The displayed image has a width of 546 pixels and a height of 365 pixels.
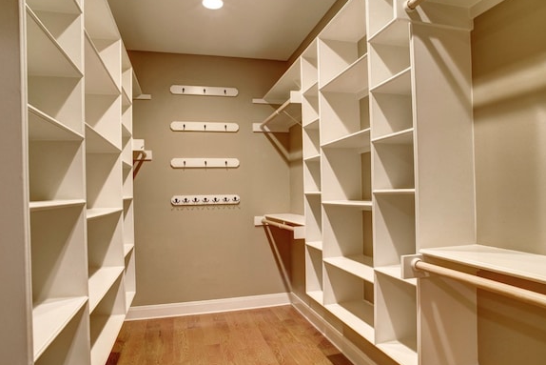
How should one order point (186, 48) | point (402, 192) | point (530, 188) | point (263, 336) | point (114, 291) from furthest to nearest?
point (186, 48)
point (263, 336)
point (114, 291)
point (402, 192)
point (530, 188)

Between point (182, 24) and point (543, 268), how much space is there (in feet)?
9.54

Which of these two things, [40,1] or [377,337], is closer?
[40,1]

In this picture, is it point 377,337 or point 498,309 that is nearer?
point 498,309

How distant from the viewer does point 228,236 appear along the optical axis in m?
3.44

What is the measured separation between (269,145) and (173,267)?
161 cm

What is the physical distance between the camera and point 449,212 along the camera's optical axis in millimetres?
1381

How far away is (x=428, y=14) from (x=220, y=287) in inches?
115

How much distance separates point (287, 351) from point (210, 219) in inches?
59.0

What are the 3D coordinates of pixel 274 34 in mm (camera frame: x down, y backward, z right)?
(-1353, -3074, 12)

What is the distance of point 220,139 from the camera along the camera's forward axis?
11.3ft

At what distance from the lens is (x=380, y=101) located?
1.67m

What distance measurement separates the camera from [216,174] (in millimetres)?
3423

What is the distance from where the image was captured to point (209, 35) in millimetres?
3053

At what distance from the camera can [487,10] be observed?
4.47 ft

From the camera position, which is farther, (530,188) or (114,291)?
(114,291)

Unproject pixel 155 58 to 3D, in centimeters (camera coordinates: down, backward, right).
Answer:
(-123, -333, -118)

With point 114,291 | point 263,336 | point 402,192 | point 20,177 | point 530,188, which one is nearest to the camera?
point 20,177

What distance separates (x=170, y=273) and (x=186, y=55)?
2.22 metres

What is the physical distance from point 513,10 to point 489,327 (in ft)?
4.01

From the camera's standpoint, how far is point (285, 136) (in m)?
3.65

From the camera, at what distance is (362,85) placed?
2.09 m

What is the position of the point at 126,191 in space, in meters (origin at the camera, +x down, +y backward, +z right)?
(0.07, -2.76, -1.23)
